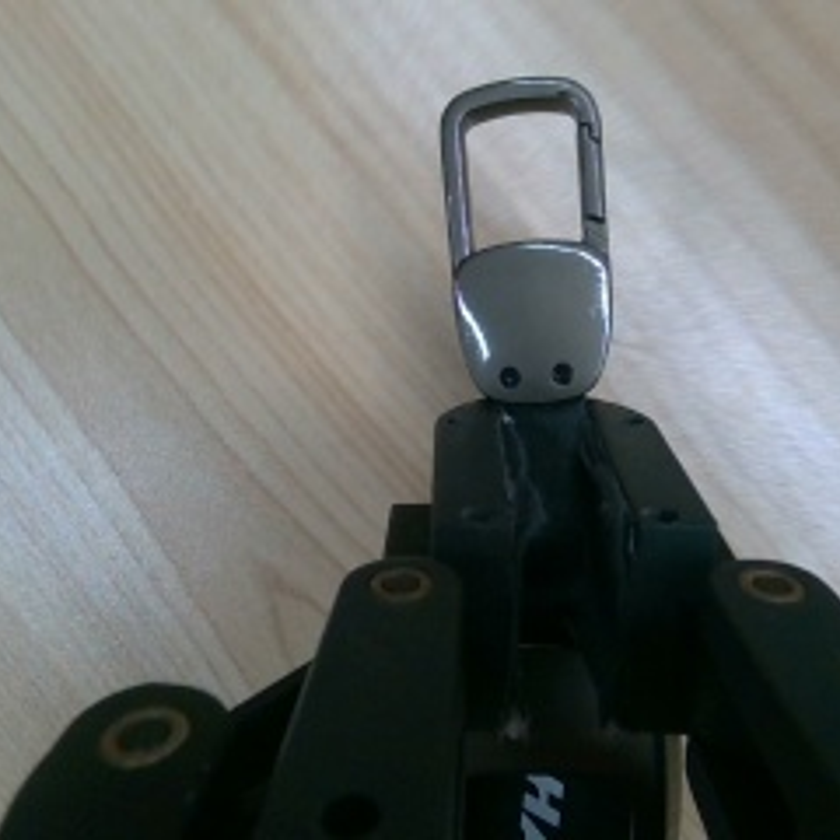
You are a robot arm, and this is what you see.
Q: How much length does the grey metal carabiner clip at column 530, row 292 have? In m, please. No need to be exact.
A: 0.03
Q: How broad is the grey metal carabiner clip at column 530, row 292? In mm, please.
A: 18
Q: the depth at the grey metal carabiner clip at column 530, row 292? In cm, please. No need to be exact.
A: 8
